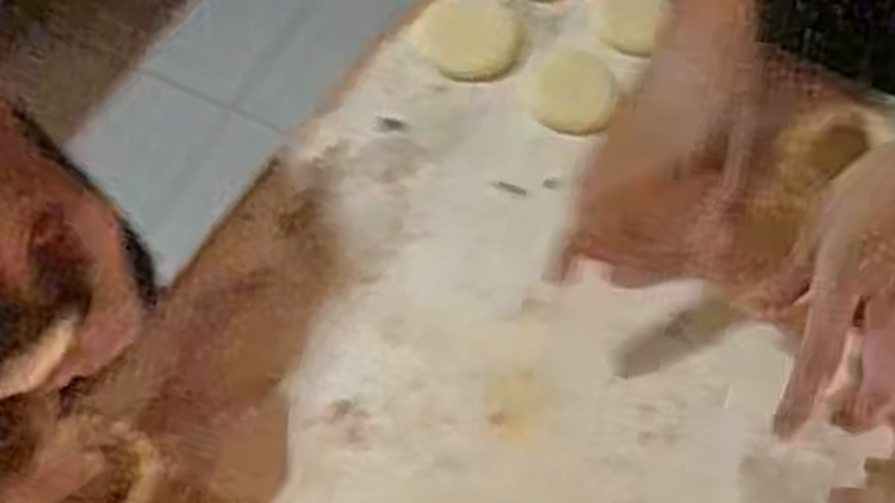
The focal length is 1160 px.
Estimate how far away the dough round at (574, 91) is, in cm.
71.9
